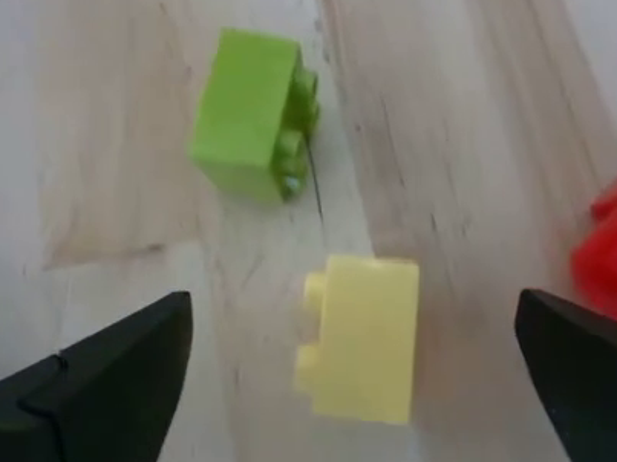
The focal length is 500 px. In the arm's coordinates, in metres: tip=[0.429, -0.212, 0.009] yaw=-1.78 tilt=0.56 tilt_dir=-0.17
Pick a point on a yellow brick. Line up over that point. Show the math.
Yellow brick: pixel (355, 369)
Spot straight below the gripper: (359, 310)
Gap right in the picture ≈ -0.002 m
Gap up in the picture ≈ -0.012 m
Picture right, in the arm's axes = (cos(yaw), sin(yaw)) = (cos(-1.78), sin(-1.78)) = (-0.208, -0.978)
Picture up, in the arm's axes = (-sin(yaw), cos(yaw)) = (0.978, -0.208)
Move = gap right × picture right + gap up × picture up = -0.002 × (-0.208, -0.978) + (-0.012) × (0.978, -0.208) = (-0.011, 0.004) m
Target = tip + move = (0.429, -0.212) + (-0.011, 0.004) = (0.418, -0.208) m
Length of the move = √((-0.011)² + 0.004²) = 0.012 m
Already lined up (within 0.02 m)? 0.012 < 0.02, so yes
